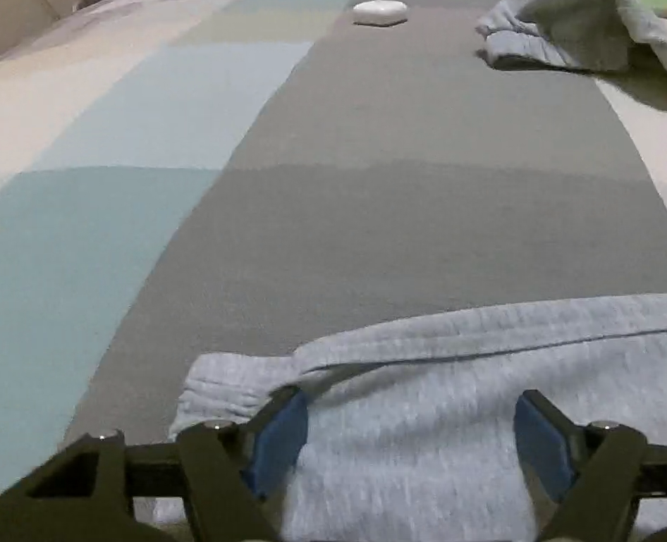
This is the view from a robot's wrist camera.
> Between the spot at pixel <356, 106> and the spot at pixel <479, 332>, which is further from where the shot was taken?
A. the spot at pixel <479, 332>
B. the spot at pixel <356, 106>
B
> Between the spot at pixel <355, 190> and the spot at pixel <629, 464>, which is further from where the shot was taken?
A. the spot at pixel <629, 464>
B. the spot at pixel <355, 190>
B
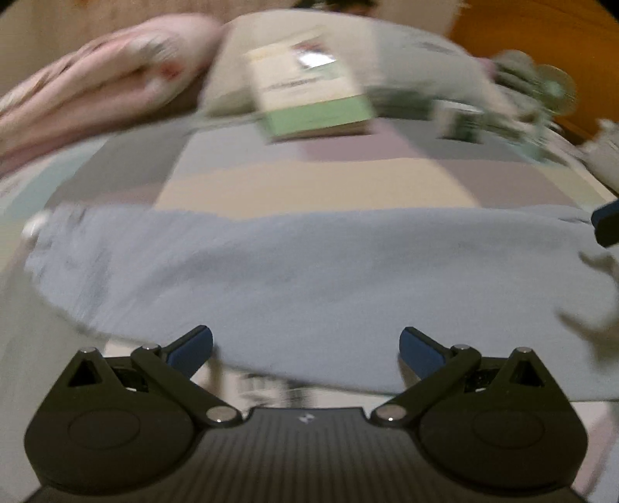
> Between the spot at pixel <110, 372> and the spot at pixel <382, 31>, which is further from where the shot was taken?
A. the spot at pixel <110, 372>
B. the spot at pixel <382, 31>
B
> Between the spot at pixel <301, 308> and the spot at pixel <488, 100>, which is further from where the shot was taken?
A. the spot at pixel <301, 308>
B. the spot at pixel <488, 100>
B
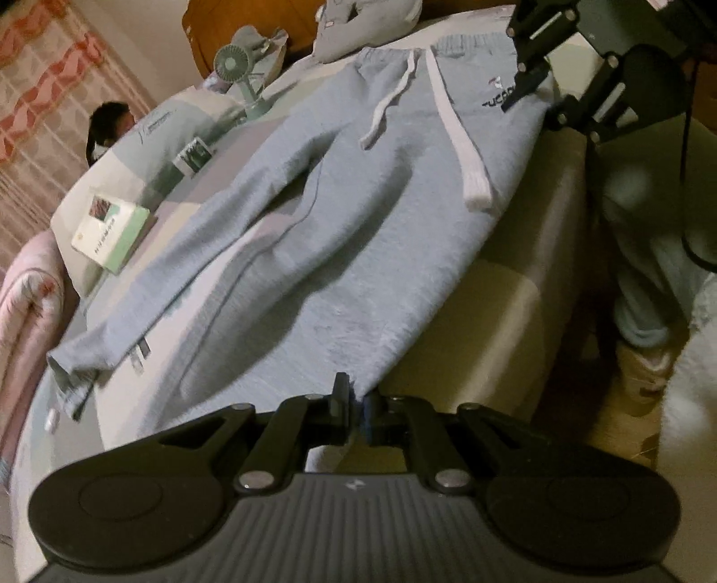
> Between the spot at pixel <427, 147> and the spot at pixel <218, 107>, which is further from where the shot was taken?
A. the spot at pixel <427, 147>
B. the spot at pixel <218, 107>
B
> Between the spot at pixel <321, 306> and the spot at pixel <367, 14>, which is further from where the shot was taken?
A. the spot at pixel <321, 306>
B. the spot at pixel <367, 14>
B
